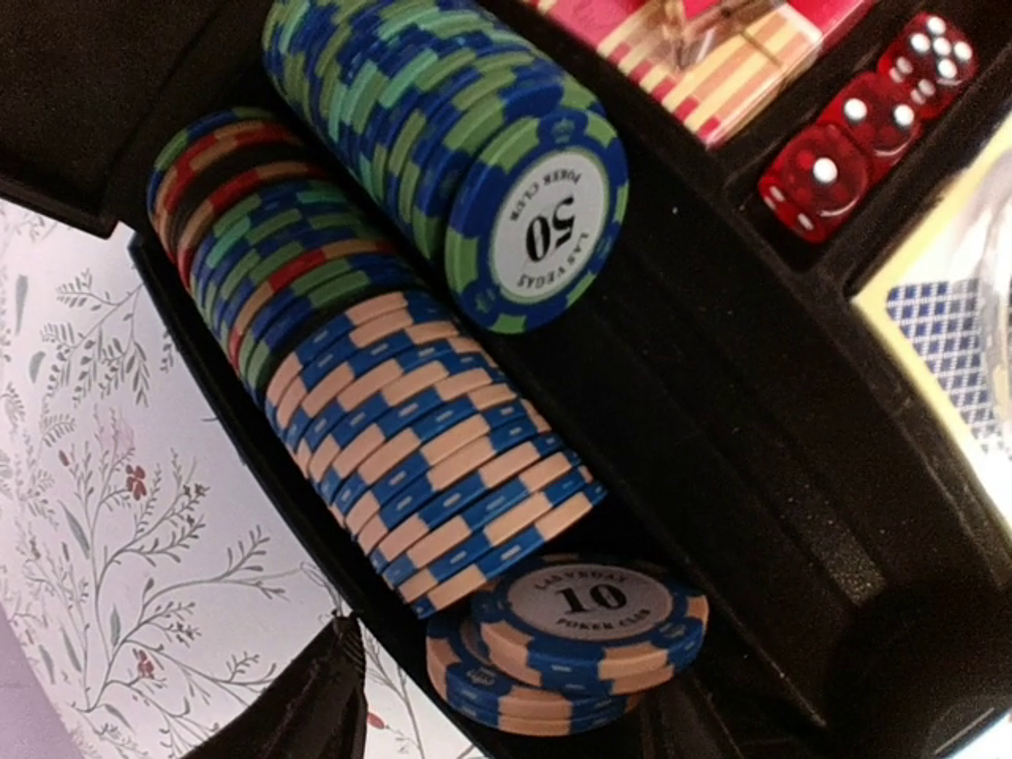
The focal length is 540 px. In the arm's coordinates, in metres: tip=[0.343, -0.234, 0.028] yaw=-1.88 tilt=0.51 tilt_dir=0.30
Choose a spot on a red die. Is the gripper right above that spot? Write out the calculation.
Red die: pixel (816, 181)
Spot straight below the gripper: (503, 643)
Offset right in the picture ~ 0.055 m
Offset up in the picture ~ 0.084 m
Picture right, in the arm's axes = (cos(yaw), sin(yaw)) = (cos(-1.88), sin(-1.88)) = (-0.304, -0.953)
Picture up, in the arm's axes = (-sin(yaw), cos(yaw)) = (0.953, -0.304)
Move = offset right * picture right + offset up * picture up = 0.055 * (-0.304, -0.953) + 0.084 * (0.953, -0.304) = (0.063, -0.078) m
Target = tip + move = (0.343, -0.234) + (0.063, -0.078) = (0.406, -0.312) m
Length of the move = sqrt(0.063**2 + (-0.078)**2) = 0.100 m
Lined up (within 0.02 m)? 0.100 >= 0.02, so no
